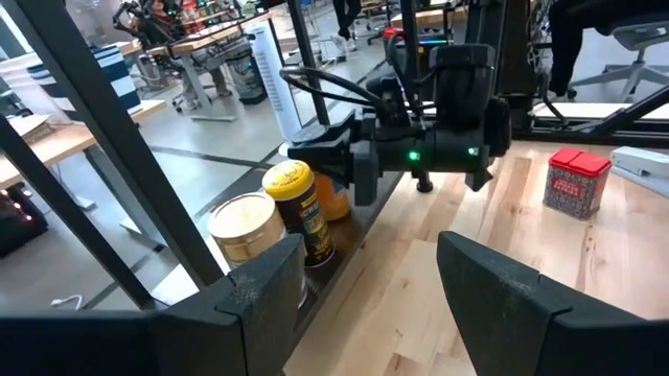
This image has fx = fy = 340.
Prompt: How far off is the yellow-lidded jar at (x=289, y=186) from whoever took this picture?
Response: The camera is 12.3 inches from the yellow-lidded jar at (x=289, y=186).

Prompt: From the wrist camera, does the yellow-lidded jar at (x=289, y=186) show up left or right of the gripper?
Response: It's left for the yellow-lidded jar at (x=289, y=186).

